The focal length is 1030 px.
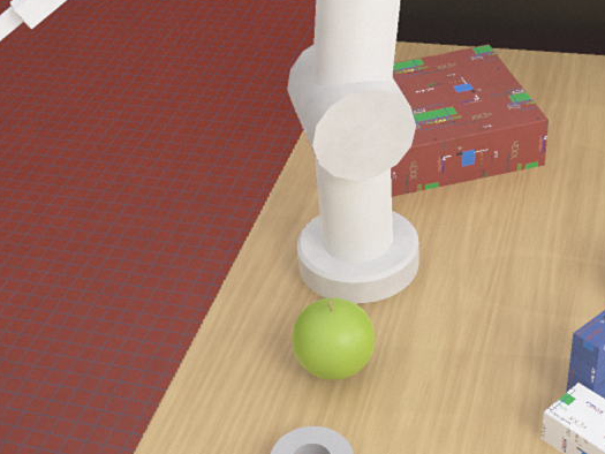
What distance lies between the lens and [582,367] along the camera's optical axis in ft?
2.811

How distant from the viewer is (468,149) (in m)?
1.125

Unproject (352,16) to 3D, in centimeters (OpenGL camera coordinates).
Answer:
(4.0, 17.1, -84.7)

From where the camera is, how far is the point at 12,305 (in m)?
2.195

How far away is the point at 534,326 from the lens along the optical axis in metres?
0.969

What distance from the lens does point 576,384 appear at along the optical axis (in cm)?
86.5

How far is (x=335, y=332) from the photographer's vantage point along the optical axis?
2.931ft

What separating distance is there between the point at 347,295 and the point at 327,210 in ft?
0.285

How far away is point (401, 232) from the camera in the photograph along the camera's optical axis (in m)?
1.037

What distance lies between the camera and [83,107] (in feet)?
9.226

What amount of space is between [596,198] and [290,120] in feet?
5.319

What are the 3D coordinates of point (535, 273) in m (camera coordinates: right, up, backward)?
(0.229, -0.046, -1.026)

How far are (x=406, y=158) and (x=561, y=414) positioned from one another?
366 millimetres

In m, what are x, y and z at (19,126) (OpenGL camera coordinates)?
(-0.765, 0.272, -2.765)

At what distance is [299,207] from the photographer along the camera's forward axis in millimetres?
1139
